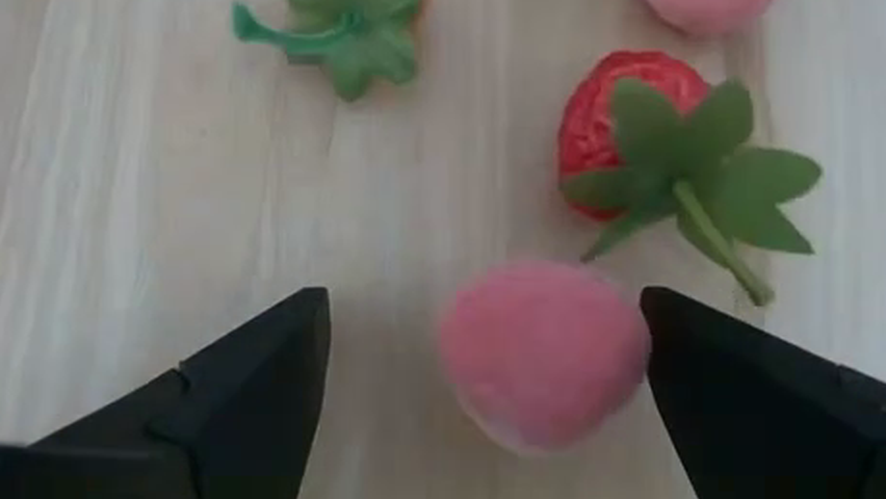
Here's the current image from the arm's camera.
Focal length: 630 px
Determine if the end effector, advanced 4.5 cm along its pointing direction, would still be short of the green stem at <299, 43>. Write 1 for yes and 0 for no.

0

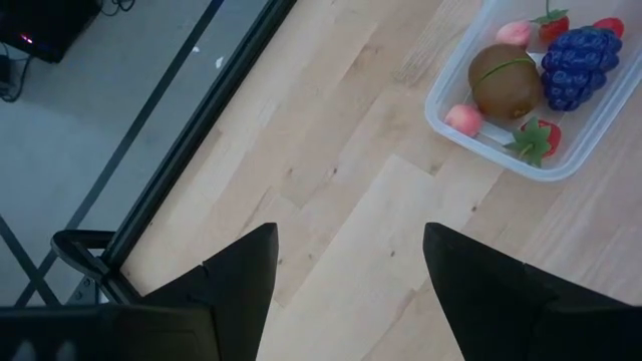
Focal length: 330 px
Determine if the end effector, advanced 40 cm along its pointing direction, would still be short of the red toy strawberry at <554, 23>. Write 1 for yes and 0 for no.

0

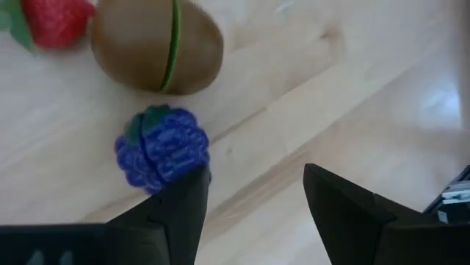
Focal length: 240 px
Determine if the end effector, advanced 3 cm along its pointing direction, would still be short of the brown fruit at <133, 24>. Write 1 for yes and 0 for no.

0

